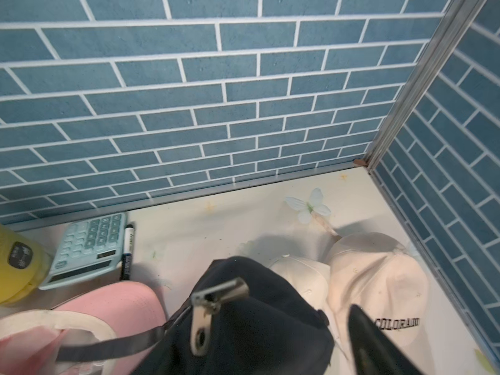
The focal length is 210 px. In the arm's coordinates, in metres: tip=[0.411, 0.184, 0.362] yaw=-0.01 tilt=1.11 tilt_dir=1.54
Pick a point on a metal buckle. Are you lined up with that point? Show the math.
Metal buckle: pixel (200, 339)
Going straight down, the gripper lands at: (259, 351)
Error right in the picture ≈ -0.027 m
Error up in the picture ≈ -0.010 m, after correcting for the viewing angle (in raw pixels, the point is above the landing spot)
Picture right, in the arm's axes = (cos(yaw), sin(yaw)) = (cos(-0.01), sin(-0.01)) = (1.000, -0.010)
Picture up, in the arm's axes = (-sin(yaw), cos(yaw)) = (0.010, 1.000)
Move = error right × picture right + error up × picture up = -0.027 × (1.000, -0.010) + (-0.010) × (0.010, 1.000) = (-0.027, -0.010) m
New position = tip + move = (0.411, 0.184) + (-0.027, -0.010) = (0.384, 0.174) m
Distance to move = √((-0.027)² + (-0.010)²) = 0.029 m
Lined up (within 0.02 m)? 0.029 ≥ 0.02, so no
